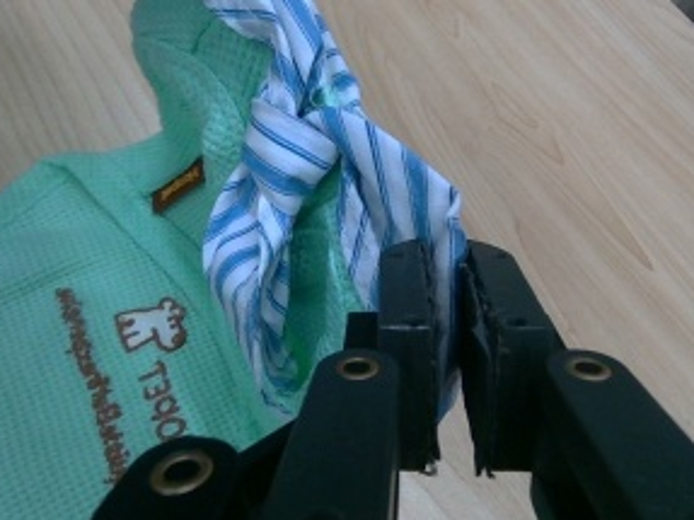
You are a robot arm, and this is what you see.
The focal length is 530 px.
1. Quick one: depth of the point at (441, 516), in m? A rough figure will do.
0.19 m
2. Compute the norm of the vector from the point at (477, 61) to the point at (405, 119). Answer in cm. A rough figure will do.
7 cm
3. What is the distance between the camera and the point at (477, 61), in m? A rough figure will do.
0.30 m
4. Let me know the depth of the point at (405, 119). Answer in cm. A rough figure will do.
27 cm
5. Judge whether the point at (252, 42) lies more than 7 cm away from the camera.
yes
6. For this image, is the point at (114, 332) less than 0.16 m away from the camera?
no
